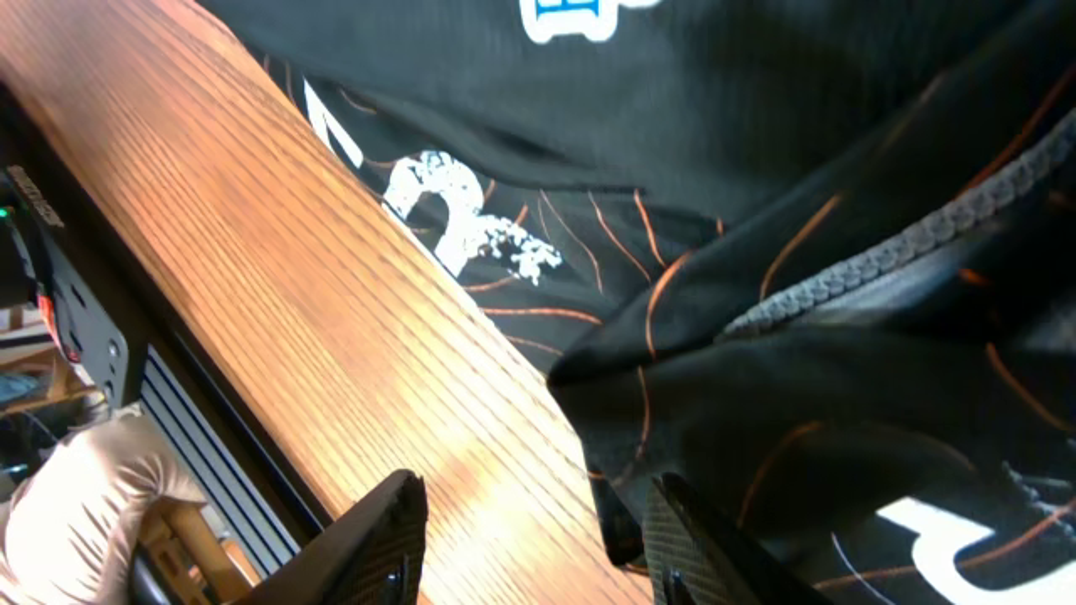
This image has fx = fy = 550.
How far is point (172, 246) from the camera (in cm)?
26.6
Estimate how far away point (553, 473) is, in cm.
17.1
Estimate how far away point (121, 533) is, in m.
0.901
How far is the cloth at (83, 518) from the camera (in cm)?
88.8
